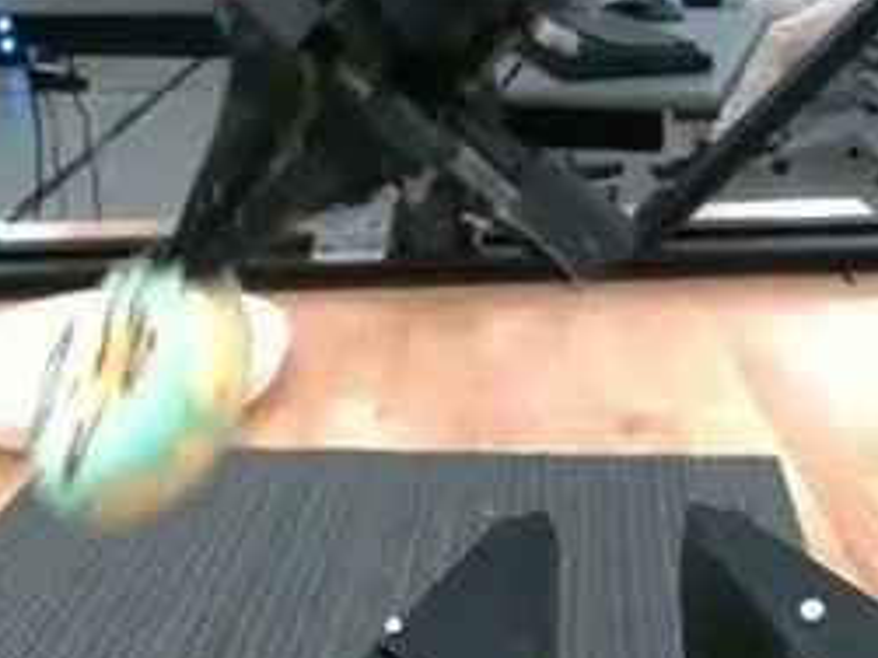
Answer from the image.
**What depth does the camera see the teal-iced donut at?
1. 30.4 cm
2. 19.3 cm
3. 12.3 cm**
1

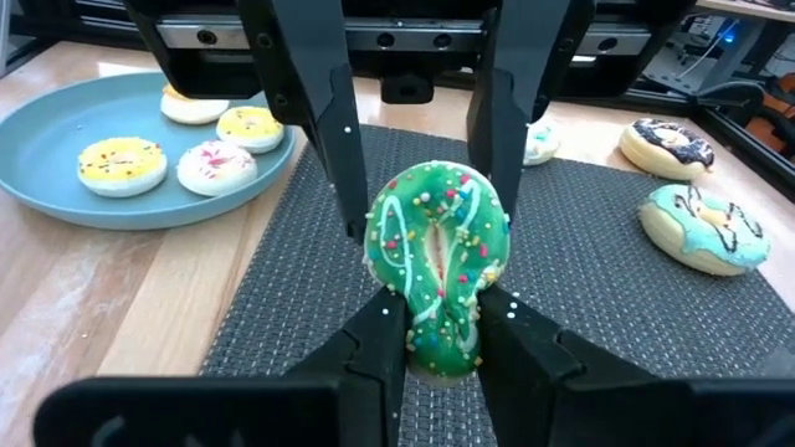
**What depth does the camera see the green donut near column 437, row 241 at?
1. 46.4 cm
2. 9.3 cm
3. 27.2 cm
4. 15.9 cm**
2

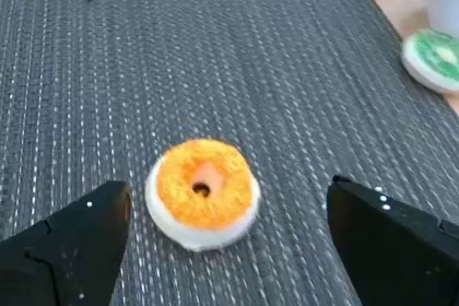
**What depth does the camera see the donut near column 203, row 190 at?
1. 26.5 cm
2. 5.1 cm
3. 8.9 cm
4. 15.4 cm**
4

